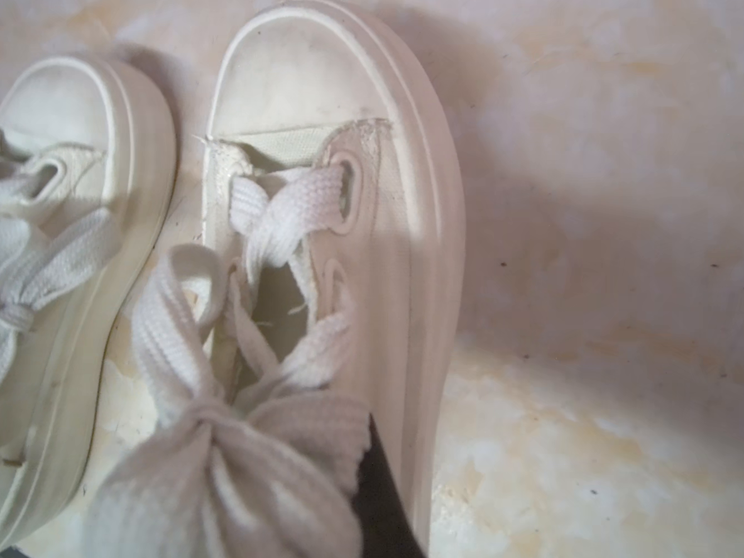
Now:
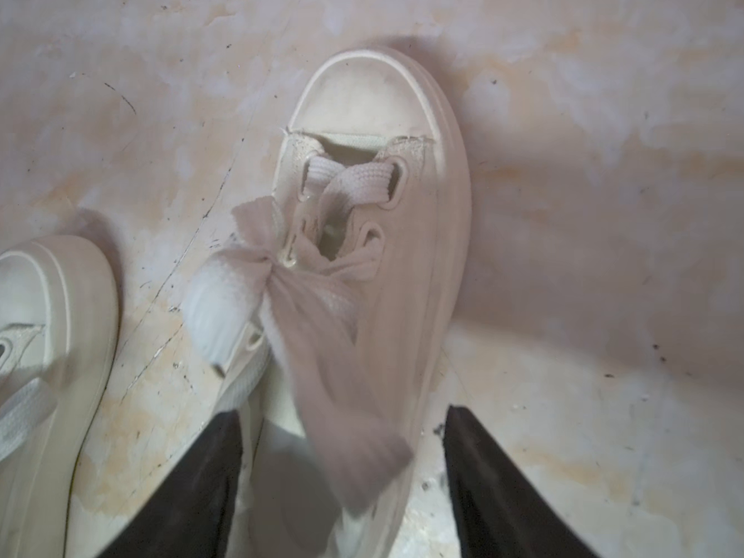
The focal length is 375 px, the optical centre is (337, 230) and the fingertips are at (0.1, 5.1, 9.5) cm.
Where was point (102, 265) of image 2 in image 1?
[162, 105]
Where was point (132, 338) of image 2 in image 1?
[191, 195]
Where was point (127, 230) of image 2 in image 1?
[188, 73]
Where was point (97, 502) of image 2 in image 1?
[138, 370]
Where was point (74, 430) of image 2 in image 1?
[119, 287]
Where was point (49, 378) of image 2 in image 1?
[114, 213]
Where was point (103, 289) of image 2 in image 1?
[164, 131]
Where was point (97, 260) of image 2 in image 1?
[156, 97]
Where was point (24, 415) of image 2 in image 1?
[94, 245]
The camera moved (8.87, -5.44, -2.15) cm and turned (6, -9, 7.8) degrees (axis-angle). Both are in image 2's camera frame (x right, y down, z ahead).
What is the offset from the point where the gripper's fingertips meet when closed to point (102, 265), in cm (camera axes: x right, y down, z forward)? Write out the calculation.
Match in image 1: (162, 105)
Lens distortion: small
Without the rotation = (162, 105) rotated by (-6, 9, -7.8) degrees = (221, 172)
Disparity in x = 221 − 102 = 119 px
Pixels from centre = 221 − 337 = -116 px
Depth = (focal length × move right − pixels from centre × move ahead) / disparity = (375 × 8.87 − (-116) × (-2.15)) / 119 = (3326.25 − 249.4) / 119 = 3076.85 / 119 = 25.9 cm
Right of the camera = (x − centre x) × depth / focal length = (102 − 337) × 25.9 / 375 = -16.2 cm
Down from the camera = (y − centre y) × depth / focal length = (265 − 230) × 25.9 / 375 = 2.4 cm
From the fingertips = (right, down, depth) − fingertips = (-16.2, 2.4, 25.9) − (0.1, 5.1, 9.5) = (-16.3, -2.7, 16.4) cm
Between the fingers? no
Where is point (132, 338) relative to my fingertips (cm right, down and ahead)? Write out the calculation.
Match in image 1: (191, 195)
Lens distortion: small
Without the rotation = (191, 195) rotated by (-6, 9, -7.8) degrees = (255, 250)
Disparity in x = 255 − 132 = 123 px
Pixels from centre = 255 − 337 = -82 px
Depth = (focal length × move right − pixels from centre × move ahead) / disparity = (375 × 8.87 − (-82) × (-2.15)) / 123 = (3326.25 − 176.3) / 123 = 3149.95 / 123 = 25.6 cm
Right of the camera ≈ -14.1 cm
Down from the camera ≈ 7.0 cm
From the fingertips = (right, down, depth) − fingertips = (-14.1, 7.0, 25.6) − (0.1, 5.1, 9.5) = (-14.2, 1.9, 16.1) cm
Between the fingers? no
